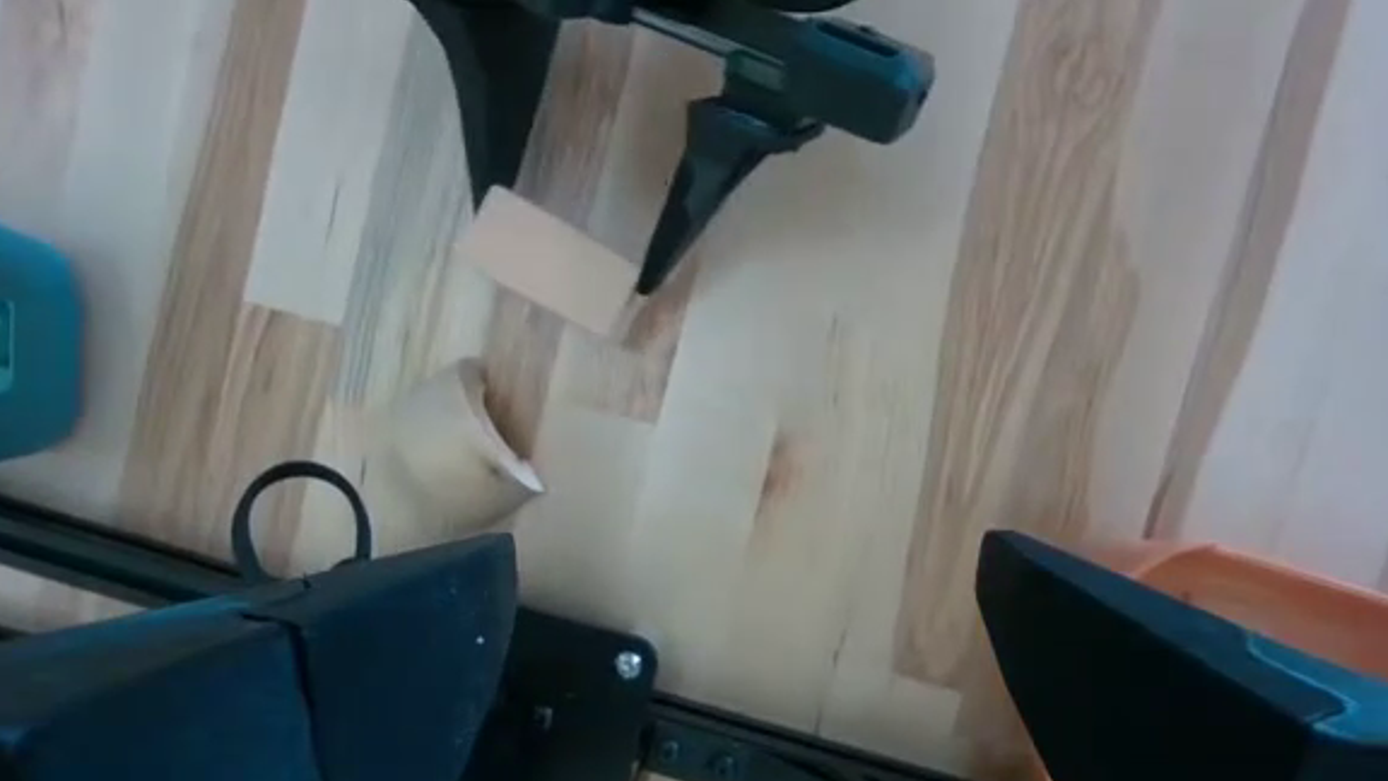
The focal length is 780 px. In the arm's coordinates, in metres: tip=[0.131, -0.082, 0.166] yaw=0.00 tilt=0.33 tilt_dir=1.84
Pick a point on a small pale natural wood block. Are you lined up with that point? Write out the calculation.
Small pale natural wood block: at (548, 261)
Spot straight below the gripper: (748, 471)
Gap right in the picture ≈ -0.071 m
Gap up in the picture ≈ 0.075 m
Picture right, in the arm's axes = (cos(yaw), sin(yaw)) = (cos(0.00), sin(0.00)) = (1.000, 0.000)
Picture up, in the arm's axes = (-sin(yaw), cos(yaw)) = (0.000, 1.000)
Move = gap right * picture right + gap up * picture up = -0.071 * (1.000, 0.000) + 0.075 * (0.000, 1.000) = (-0.071, 0.075) m
Target = tip + move = (0.131, -0.082) + (-0.071, 0.075) = (0.060, -0.007) m
Distance to move = sqrt((-0.071)^2 + 0.075^2) = 0.103 m
Lined up (within 0.02 m)? 0.103 >= 0.02, so no
